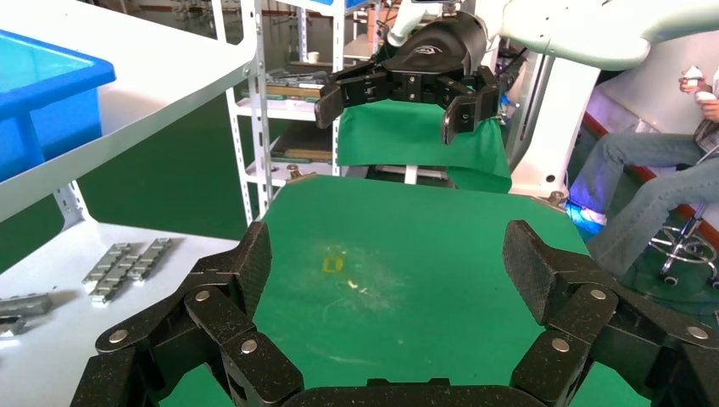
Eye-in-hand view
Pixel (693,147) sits 5.3 feet from the camera.
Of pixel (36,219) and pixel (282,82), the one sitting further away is pixel (36,219).
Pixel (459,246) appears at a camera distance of 2.0 feet.
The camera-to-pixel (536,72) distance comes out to 4.9 feet.
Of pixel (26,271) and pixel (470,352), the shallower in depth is pixel (470,352).
